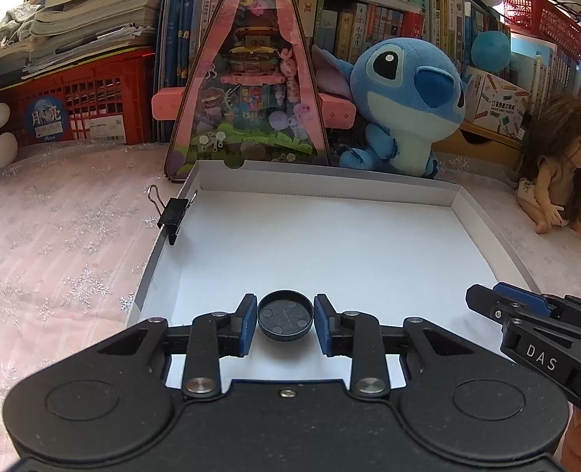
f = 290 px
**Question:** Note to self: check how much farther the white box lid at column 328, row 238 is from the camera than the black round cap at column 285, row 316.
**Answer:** about 86 mm

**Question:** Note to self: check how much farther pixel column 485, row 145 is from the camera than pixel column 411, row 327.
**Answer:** about 305 mm

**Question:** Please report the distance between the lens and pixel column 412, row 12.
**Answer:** about 286 mm

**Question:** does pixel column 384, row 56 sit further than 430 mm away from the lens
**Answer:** nope

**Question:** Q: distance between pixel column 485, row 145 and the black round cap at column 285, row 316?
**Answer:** about 454 mm

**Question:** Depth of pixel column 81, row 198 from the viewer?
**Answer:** about 251 mm

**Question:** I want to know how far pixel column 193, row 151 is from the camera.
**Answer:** about 286 mm

